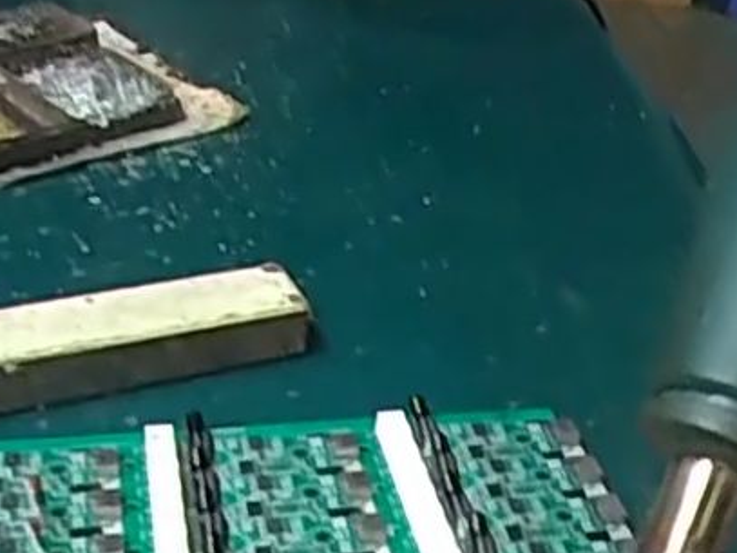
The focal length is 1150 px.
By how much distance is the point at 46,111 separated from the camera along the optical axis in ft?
1.515

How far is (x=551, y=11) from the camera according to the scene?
700 millimetres

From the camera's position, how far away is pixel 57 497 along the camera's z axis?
28.9 cm

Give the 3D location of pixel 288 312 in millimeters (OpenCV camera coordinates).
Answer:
(-24, 11, 350)

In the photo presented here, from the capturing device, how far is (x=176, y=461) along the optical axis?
0.299 meters

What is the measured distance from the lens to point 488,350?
0.374 m

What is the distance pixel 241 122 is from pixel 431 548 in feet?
0.876

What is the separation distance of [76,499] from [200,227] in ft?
0.508

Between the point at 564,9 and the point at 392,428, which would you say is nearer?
the point at 392,428

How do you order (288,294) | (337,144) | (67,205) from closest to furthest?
(288,294) < (67,205) < (337,144)

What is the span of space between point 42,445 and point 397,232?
174 mm

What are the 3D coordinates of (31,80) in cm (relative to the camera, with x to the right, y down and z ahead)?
(-14.3, -8.3, 48.8)

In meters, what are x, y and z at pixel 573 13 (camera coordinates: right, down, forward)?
(0.124, -0.159, 0.706)

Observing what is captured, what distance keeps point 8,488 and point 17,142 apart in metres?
0.181

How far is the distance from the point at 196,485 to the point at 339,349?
8.4 cm

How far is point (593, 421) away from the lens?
345 millimetres

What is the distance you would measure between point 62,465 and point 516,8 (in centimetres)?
47.1

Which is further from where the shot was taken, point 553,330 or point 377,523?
point 553,330

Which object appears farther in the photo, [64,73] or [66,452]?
[64,73]

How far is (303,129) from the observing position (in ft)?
1.670

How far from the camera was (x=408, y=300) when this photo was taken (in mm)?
397

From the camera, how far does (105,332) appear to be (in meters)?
0.328

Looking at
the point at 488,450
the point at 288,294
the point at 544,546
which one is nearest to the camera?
the point at 544,546
